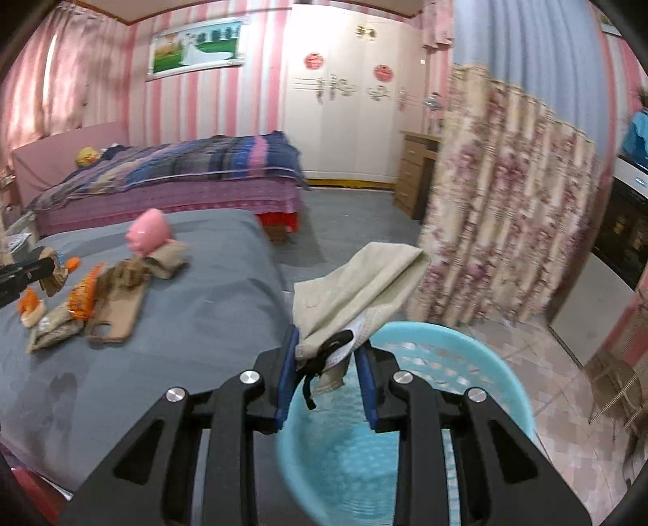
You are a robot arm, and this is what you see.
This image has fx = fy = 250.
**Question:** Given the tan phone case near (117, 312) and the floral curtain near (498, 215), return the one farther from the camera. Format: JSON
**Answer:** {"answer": "floral curtain"}

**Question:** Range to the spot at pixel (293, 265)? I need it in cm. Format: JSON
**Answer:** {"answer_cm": 130.7}

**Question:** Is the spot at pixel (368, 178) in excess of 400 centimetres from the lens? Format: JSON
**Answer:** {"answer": false}

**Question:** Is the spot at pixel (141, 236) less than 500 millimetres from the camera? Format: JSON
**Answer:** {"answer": true}

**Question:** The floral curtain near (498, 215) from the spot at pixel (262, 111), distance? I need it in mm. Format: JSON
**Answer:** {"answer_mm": 2941}

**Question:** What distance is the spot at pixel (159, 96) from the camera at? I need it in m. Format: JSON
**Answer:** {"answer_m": 2.115}

